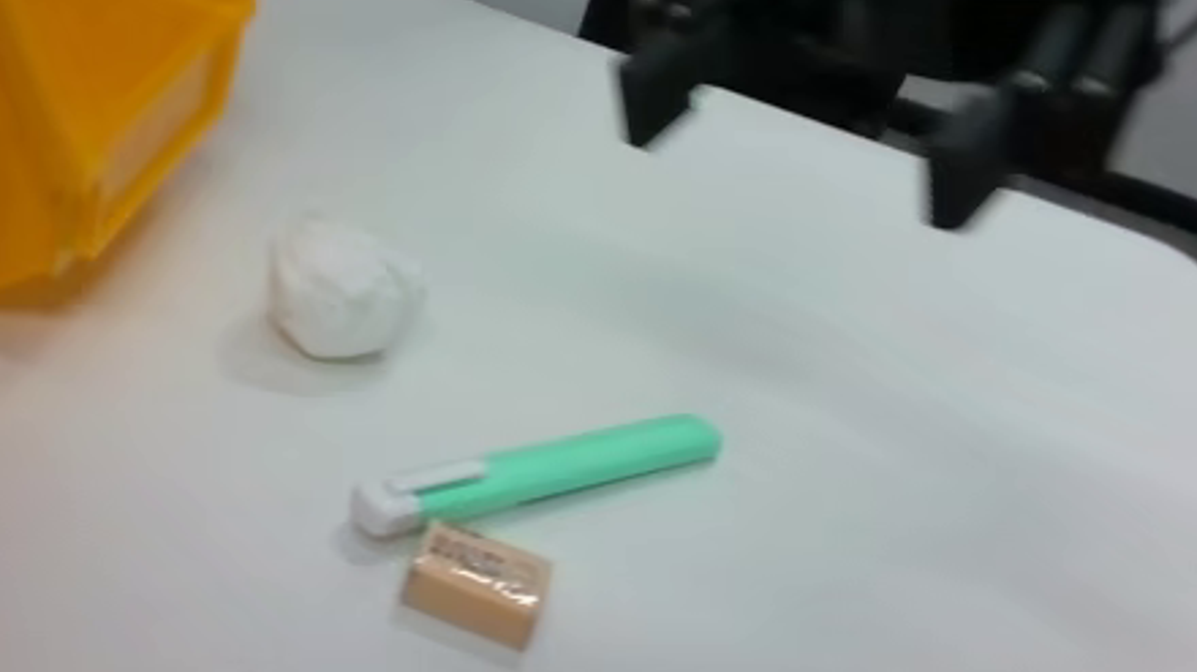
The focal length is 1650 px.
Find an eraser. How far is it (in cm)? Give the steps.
Location: (482, 586)
Opposite edges: (414, 562), (540, 607)
Apparent size = sqrt((540 - 414)^2 + (607 - 562)^2) = 134 px
Physical size ≈ 3.1 cm
Depth = focal length * physical size / apparent size = 1650 * 3.1 / 134 = 38.2 cm
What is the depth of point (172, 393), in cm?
43.8
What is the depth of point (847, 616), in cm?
43.3
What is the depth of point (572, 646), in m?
0.395
